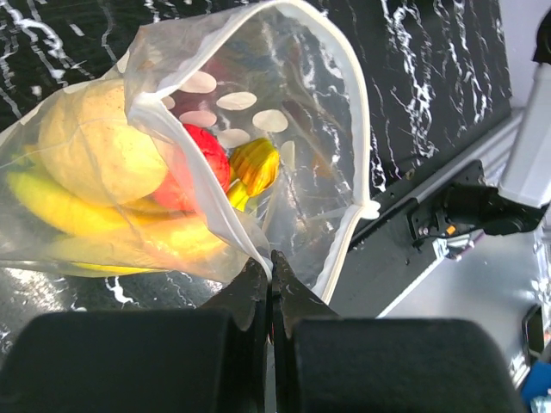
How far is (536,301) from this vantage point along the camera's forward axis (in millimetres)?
776

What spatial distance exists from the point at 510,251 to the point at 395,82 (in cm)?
46.6

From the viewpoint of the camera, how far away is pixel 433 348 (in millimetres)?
33

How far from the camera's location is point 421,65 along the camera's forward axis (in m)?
0.489

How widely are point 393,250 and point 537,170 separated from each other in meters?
0.202

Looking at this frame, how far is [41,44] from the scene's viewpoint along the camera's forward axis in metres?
0.261

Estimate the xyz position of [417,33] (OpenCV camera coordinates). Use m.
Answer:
(0.201, -0.254, 0.477)

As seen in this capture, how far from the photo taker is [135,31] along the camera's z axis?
29.4 centimetres

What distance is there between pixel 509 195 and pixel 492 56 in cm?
31.2

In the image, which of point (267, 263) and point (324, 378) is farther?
point (267, 263)

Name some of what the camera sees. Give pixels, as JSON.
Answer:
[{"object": "small orange fruit", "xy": [256, 164]}, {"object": "zip-top bag", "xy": [293, 113]}]

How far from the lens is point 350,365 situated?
0.032 m

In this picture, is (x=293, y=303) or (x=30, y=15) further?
(x=30, y=15)

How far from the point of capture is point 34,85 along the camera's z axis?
0.262m

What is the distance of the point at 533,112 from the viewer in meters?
0.319

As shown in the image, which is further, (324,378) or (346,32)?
(346,32)

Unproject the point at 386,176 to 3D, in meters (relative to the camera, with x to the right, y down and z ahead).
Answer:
(0.155, -0.047, 0.476)

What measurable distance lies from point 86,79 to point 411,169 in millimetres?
430
